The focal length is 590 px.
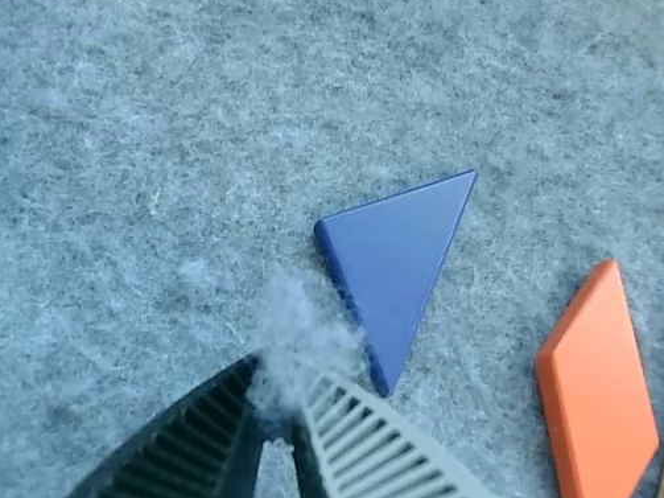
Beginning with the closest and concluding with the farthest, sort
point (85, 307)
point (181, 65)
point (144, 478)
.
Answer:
1. point (144, 478)
2. point (85, 307)
3. point (181, 65)

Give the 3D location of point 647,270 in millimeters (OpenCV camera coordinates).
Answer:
(86, 6, 166)

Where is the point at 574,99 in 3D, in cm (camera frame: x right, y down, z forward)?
(7.0, -4.3, 17.7)

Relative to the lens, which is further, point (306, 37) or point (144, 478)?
point (306, 37)

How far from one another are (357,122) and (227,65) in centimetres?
3.8

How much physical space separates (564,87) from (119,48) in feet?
0.411

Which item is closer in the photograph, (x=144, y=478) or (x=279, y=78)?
(x=144, y=478)

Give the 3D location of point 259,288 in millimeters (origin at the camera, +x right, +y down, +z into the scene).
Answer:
(-18, 10, 146)

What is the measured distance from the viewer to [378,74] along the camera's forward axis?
169 millimetres

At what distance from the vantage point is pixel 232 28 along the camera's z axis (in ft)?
0.543

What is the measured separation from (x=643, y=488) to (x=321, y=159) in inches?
4.58

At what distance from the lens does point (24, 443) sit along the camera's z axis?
12.9 centimetres

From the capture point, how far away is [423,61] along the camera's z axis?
6.79 inches

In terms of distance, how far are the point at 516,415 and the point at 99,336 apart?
0.103 metres

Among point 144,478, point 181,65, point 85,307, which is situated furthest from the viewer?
point 181,65

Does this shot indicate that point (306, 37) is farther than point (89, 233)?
Yes

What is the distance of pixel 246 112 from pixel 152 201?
0.034 meters

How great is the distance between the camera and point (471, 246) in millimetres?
159

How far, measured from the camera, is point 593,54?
183 mm

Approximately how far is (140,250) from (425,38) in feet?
0.327

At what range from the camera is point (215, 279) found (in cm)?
14.5

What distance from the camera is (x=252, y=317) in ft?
0.474

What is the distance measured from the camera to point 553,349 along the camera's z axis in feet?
0.482
